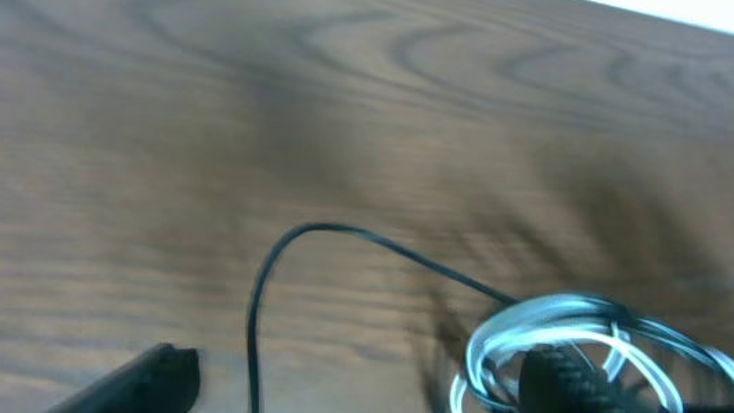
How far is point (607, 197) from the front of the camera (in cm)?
41.4

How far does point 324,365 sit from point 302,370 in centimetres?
1.5

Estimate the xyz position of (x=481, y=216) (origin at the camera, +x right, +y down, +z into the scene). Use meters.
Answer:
(0.092, 0.008, 0.363)

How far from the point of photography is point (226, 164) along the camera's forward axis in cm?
30.8

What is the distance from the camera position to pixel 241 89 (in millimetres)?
327

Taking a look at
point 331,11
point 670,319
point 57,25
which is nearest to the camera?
point 57,25

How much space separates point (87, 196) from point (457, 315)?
261mm

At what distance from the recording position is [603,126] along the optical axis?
44.0 cm

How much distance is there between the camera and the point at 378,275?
1.052 feet

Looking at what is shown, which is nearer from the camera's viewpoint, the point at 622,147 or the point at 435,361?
the point at 435,361

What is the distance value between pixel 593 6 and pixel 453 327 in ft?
1.280

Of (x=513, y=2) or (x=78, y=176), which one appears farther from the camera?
(x=513, y=2)

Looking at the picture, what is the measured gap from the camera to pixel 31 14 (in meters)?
0.293

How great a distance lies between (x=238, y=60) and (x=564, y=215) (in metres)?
0.297

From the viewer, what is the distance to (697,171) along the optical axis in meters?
0.467

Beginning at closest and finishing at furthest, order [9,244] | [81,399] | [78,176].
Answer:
[81,399], [9,244], [78,176]

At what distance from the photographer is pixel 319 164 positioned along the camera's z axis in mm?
330

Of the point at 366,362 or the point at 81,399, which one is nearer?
the point at 81,399

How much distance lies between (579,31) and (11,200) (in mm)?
510

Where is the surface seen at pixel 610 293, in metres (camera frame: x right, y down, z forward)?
(0.207, 0.074, 0.383)

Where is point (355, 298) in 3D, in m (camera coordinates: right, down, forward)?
(-0.008, 0.063, 0.310)

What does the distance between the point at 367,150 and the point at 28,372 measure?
9.91 inches

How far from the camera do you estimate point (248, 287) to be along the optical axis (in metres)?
0.289
